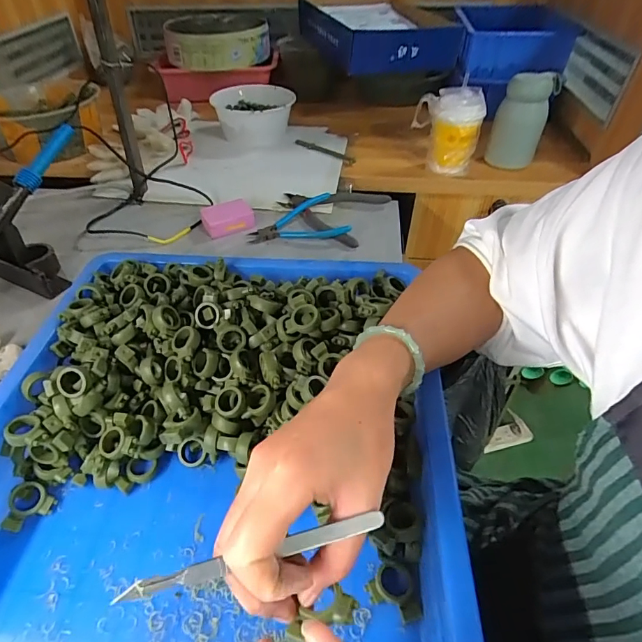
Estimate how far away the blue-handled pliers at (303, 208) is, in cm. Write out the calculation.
Edge pixels: (249, 242), (350, 227)
Physical span parallel to the image plane: about 16.0 cm
Apparent span = sqrt((350 - 249)^2 + (242 - 227)^2) = 102 px
Focal length: about 420 px
Distance from the camera = focal length * physical span / apparent span = 420 * 16.0 / 102 = 65.9 cm
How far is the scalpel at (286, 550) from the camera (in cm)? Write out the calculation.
Edge pixels: (110, 602), (384, 518)
Physical span parallel to the image plane: about 14.5 cm
Apparent span = sqrt((384 - 110)^2 + (602 - 518)^2) = 287 px
Distance from the camera = focal length * physical span / apparent span = 420 * 14.5 / 287 = 21.2 cm
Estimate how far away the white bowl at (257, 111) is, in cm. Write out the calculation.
Edge pixels: (208, 101), (296, 101)
Physical span parallel to the image plane: about 18.3 cm
Apparent span = 296 - 208 = 88 px
Distance from the camera = focal length * physical span / apparent span = 420 * 18.3 / 88 = 87.3 cm
